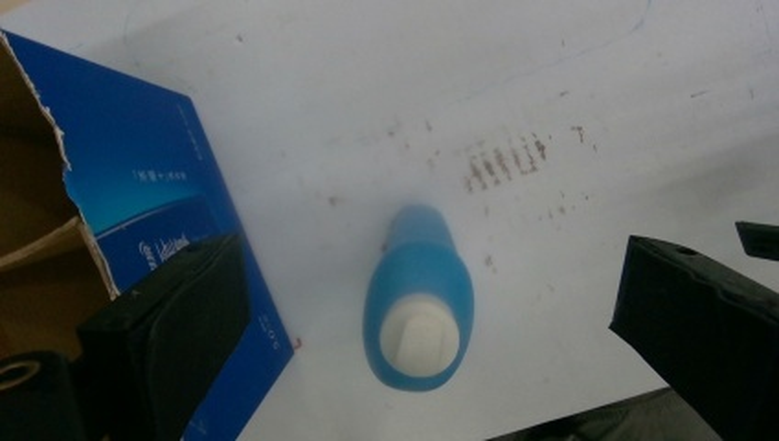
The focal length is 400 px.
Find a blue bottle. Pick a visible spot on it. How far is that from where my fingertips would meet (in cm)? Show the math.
Where the fingertips would meet: at (425, 243), depth: about 11.2 cm
Blue bottle: at (417, 320), depth: about 15.7 cm
Ahead = object depth - fingertip depth = 15.7 - 11.2 = 4.5 cm
Right of the fingertips: about 0.1 cm
Down from the fingertips: about 3.3 cm
Total distance = sqrt(ahead^2 + right^2 + down^2) = sqrt(4.5^2 + 0.1^2 + 3.3^2) = 5.6 cm
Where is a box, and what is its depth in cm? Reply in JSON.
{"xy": [114, 195], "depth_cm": 21.5}
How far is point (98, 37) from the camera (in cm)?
33.7
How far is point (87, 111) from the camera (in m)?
0.217
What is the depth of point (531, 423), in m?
0.363
